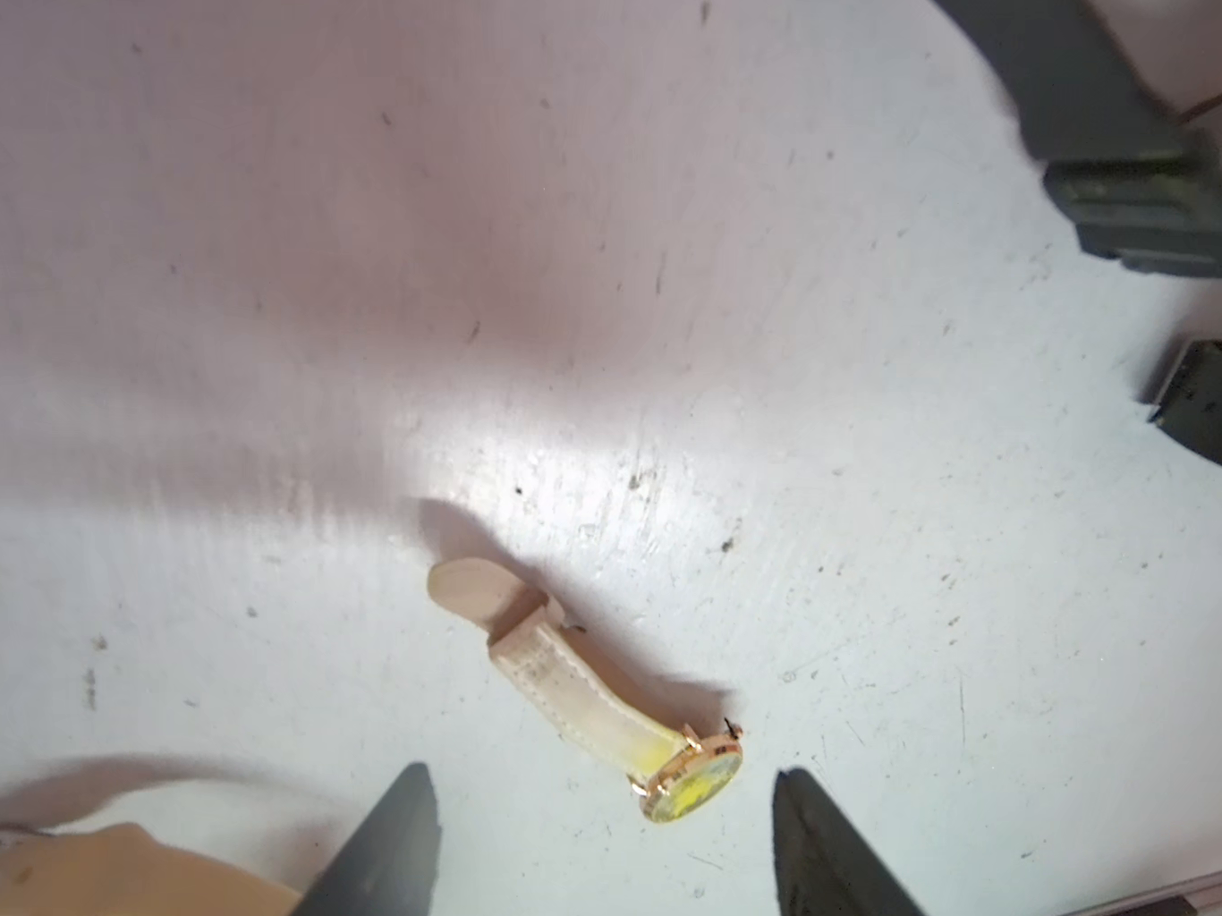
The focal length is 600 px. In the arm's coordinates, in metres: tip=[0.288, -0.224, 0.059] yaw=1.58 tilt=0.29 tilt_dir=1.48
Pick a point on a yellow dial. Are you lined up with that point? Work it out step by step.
Yellow dial: at (691, 785)
Where the gripper would land: (546, 623)
Offset right in the picture ~ 0.037 m
Offset up in the picture ~ -0.061 m
Picture right, in the arm's axes = (cos(yaw), sin(yaw)) = (cos(1.58), sin(1.58)) = (-0.009, 1.000)
Picture up, in the arm's axes = (-sin(yaw), cos(yaw)) = (-1.000, -0.009)
Move = offset right * picture right + offset up * picture up = 0.037 * (-0.009, 1.000) + (-0.061) * (-1.000, -0.009) = (0.061, 0.038) m
Target = tip + move = (0.288, -0.224) + (0.061, 0.038) = (0.349, -0.186) m
Distance to move = sqrt(0.061**2 + 0.038**2) = 0.072 m
Lined up (within 0.02 m)? 0.072 >= 0.02, so no
